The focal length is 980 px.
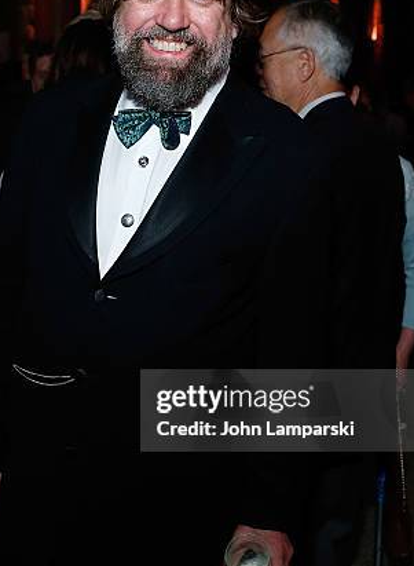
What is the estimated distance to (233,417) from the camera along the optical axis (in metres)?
1.80

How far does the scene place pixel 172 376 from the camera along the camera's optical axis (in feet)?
5.66

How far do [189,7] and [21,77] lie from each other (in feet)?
15.8

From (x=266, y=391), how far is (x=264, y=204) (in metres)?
0.34

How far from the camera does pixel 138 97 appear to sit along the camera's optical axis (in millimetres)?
1777

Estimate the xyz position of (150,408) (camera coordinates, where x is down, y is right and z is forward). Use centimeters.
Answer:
(22, -10, 173)

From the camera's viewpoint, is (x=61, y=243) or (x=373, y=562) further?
(x=373, y=562)

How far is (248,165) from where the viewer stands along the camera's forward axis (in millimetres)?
1714

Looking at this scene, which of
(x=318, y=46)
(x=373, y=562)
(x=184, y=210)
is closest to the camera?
(x=184, y=210)

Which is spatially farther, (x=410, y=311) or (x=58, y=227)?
(x=410, y=311)

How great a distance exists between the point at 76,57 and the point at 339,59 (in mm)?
874

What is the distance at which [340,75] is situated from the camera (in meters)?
2.87

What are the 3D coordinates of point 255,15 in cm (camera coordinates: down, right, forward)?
(-51, 9, 188)

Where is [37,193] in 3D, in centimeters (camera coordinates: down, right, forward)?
(-17, -32, 183)

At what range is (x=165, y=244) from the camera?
1.68m

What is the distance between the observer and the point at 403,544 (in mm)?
3136

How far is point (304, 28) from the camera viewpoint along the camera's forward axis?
2.86 m

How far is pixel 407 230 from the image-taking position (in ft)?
10.5

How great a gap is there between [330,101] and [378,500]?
4.23ft

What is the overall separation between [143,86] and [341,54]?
4.07 ft

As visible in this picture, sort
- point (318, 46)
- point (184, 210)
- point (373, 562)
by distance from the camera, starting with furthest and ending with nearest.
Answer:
point (373, 562) → point (318, 46) → point (184, 210)

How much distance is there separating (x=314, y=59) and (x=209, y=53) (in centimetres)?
113

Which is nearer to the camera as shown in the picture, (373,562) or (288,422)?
(288,422)
